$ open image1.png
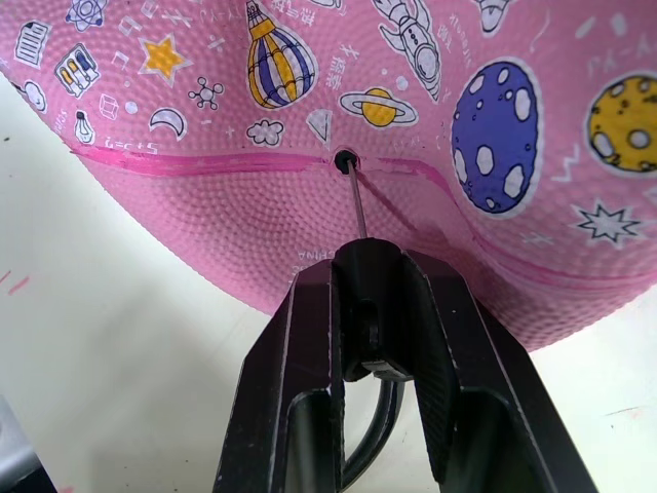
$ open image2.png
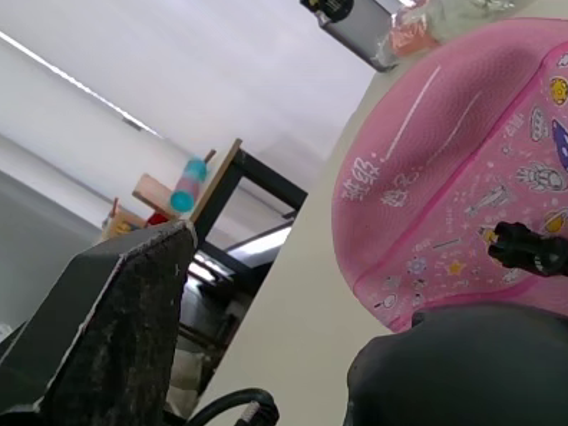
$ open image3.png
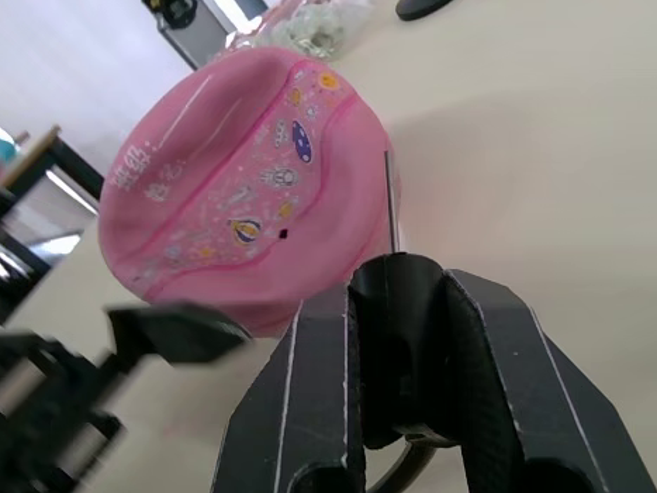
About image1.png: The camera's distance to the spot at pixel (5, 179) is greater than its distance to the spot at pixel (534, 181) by sixteen centimetres.
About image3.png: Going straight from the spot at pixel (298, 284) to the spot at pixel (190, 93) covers thirteen centimetres.
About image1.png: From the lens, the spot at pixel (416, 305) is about eight centimetres away.
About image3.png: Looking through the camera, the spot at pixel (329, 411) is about six centimetres away.
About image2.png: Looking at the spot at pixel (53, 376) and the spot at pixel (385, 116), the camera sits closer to the spot at pixel (53, 376).
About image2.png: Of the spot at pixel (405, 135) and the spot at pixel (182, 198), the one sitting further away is the spot at pixel (182, 198).
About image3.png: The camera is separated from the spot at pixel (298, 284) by twenty-eight centimetres.
